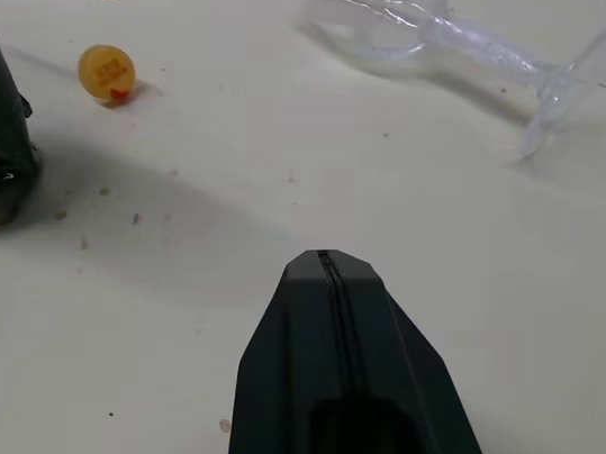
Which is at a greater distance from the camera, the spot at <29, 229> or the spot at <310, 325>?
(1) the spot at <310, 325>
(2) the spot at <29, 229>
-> 2
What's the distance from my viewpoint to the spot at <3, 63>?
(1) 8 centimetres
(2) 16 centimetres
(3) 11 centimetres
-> 2
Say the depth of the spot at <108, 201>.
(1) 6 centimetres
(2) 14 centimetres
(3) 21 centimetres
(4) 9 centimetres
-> 3
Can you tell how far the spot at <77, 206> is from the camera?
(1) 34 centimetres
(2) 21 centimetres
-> 2
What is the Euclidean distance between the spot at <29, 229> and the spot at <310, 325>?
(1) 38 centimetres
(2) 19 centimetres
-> 2
